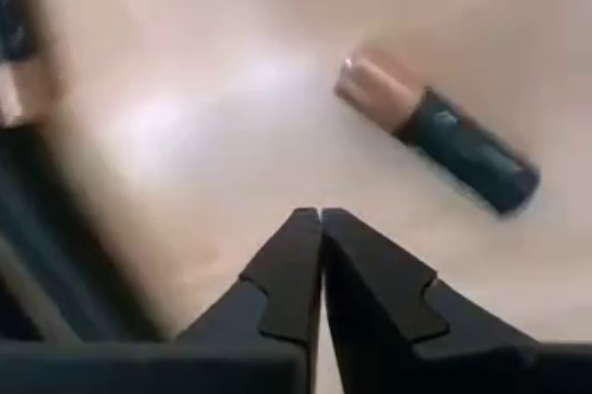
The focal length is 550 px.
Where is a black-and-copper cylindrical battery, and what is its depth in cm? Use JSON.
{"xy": [379, 86], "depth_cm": 12.5}
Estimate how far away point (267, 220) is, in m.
0.157
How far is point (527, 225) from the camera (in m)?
0.133
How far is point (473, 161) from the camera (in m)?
0.122
